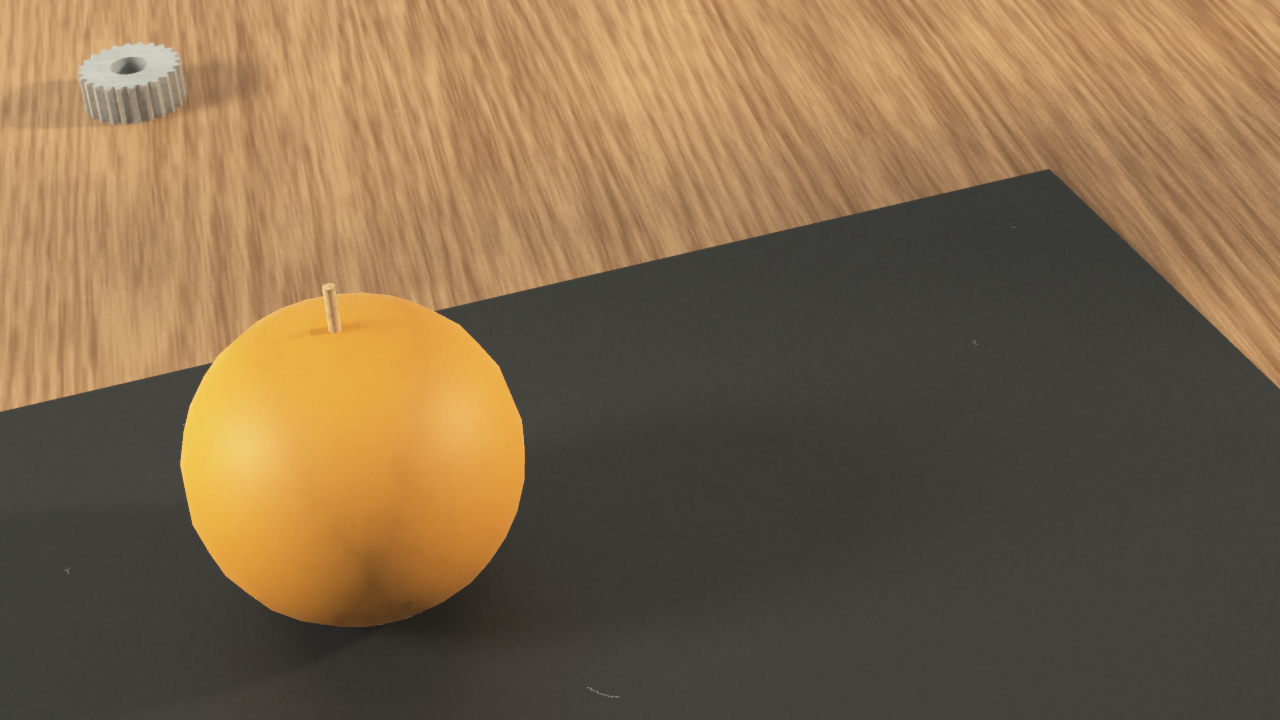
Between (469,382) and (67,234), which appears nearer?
(469,382)

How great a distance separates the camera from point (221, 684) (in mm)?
439

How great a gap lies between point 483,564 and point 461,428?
0.034m

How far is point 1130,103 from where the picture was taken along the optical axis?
0.620 metres

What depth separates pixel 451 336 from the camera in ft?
1.427

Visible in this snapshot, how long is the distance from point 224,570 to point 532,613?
64mm

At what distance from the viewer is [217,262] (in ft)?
1.879

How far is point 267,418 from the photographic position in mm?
415

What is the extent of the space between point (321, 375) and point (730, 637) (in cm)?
10.0

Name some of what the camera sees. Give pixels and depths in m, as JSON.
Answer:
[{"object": "gear", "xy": [132, 83], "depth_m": 0.633}]

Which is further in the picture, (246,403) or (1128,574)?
(1128,574)

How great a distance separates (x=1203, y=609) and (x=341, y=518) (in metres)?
0.176

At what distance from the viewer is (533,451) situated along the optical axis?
0.498 metres

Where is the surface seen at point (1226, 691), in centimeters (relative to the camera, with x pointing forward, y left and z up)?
(42.5, -11.5, -6.5)

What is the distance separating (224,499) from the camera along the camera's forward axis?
0.420 m

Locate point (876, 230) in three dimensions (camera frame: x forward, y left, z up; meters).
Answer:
(0.569, -0.062, 0.034)

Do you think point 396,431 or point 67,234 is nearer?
point 396,431

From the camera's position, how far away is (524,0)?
2.274 feet
